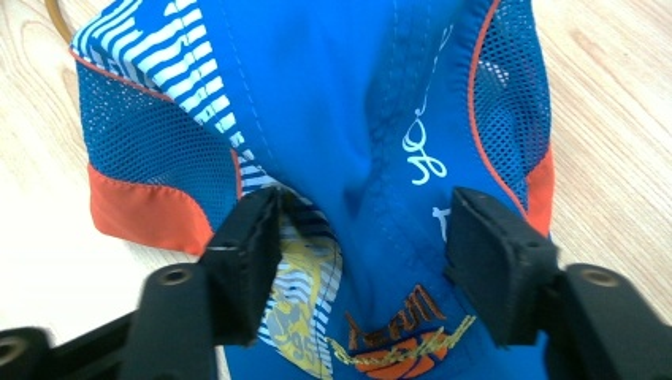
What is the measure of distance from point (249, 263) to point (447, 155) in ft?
0.243

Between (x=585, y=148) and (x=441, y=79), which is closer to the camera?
(x=441, y=79)

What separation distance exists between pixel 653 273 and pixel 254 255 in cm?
19.3

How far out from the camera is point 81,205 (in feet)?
0.584

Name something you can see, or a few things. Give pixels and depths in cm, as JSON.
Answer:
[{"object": "cap", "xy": [357, 95], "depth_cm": 7.5}]

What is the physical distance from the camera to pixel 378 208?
9.4 cm

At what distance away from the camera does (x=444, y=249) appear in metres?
0.090

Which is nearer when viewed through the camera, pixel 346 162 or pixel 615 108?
pixel 346 162

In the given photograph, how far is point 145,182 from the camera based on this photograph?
13.5cm

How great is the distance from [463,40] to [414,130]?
0.105 ft

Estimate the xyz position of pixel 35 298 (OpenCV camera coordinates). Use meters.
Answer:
(-0.148, 0.054, 0.168)

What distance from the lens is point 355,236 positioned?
8.2cm

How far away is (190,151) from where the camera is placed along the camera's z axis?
121mm

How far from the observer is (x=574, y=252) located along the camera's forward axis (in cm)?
16.5

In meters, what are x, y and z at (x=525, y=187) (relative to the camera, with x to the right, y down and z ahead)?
(0.067, -0.001, 0.120)

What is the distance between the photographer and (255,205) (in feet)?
0.282

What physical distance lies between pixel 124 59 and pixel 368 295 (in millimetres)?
84

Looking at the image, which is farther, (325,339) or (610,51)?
(610,51)
